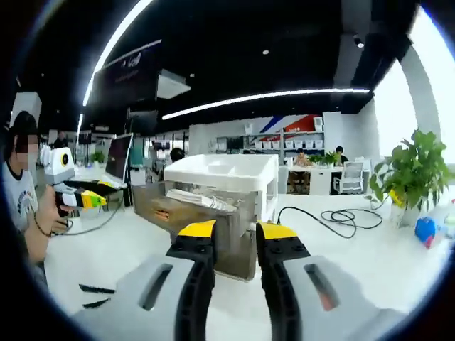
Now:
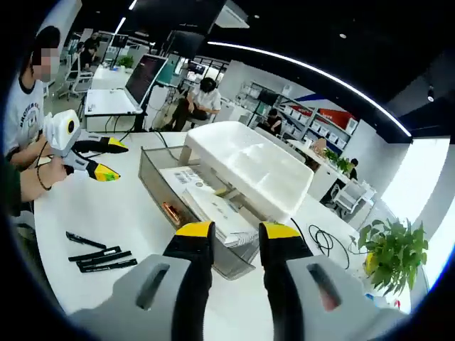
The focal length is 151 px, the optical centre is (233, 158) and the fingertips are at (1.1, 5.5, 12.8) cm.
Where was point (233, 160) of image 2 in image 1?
[207, 170]
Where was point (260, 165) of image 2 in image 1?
[229, 165]
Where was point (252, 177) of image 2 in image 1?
[224, 172]
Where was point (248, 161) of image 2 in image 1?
[219, 167]
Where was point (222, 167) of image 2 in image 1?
[200, 176]
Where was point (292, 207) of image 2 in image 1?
[259, 172]
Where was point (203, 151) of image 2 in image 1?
[181, 174]
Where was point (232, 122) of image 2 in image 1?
[199, 155]
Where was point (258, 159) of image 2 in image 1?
[226, 164]
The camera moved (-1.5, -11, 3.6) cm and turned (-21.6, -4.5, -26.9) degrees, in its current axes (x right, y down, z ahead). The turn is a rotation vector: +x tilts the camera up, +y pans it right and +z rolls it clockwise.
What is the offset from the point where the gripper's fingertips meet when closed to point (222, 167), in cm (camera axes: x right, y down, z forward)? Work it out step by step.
Match in image 1: (200, 176)
Lens distortion: small
Without the rotation = (200, 176) rotated by (21.6, 4.5, 26.9) degrees = (220, 105)
Shift in y = 105 - 167 = -62 px
Pixels from centre = 105 - 158 = -53 px
Depth = (focal length * move down - pixels from centre * move ahead) / shift = (151 * (-11) - (-53) * 3.6) / (-62) = (-1661 - (-190.8)) / (-62) = -1470.2 / (-62) = 23.7 cm
Right of the camera = (x - centre x) * depth / focal length = (222 - 233) * 23.7 / 151 = -1.7 cm
Down from the camera = (y - centre y) * depth / focal length = (167 - 158) * 23.7 / 151 = 1.4 cm
Offset = (right, down, depth) - fingertips = (-1.7, 1.4, 23.7) - (1.1, 5.5, 12.8) = (-2.8, -4.1, 10.9) cm
Would closing now pinch that exact spot? no
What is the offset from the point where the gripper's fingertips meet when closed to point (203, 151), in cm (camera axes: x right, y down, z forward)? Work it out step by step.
Match in image 1: (181, 174)
Lens distortion: small
Without the rotation = (181, 174) rotated by (21.6, 4.5, 26.9) degrees = (203, 94)
Shift in y = 94 - 151 = -57 px
Pixels from centre = 94 - 158 = -64 px
Depth = (focal length * move down - pixels from centre * move ahead) / shift = (151 * (-11) - (-64) * 3.6) / (-57) = (-1661 - (-230.4)) / (-57) = -1430.6 / (-57) = 25.1 cm
Right of the camera = (x - centre x) * depth / focal length = (203 - 233) * 25.1 / 151 = -5.0 cm
Down from the camera = (y - centre y) * depth / focal length = (151 - 158) * 25.1 / 151 = -1.2 cm
Offset = (right, down, depth) - fingertips = (-5.0, -1.2, 25.1) - (1.1, 5.5, 12.8) = (-6.1, -6.7, 12.3) cm
Would closing now pinch that exact spot? no
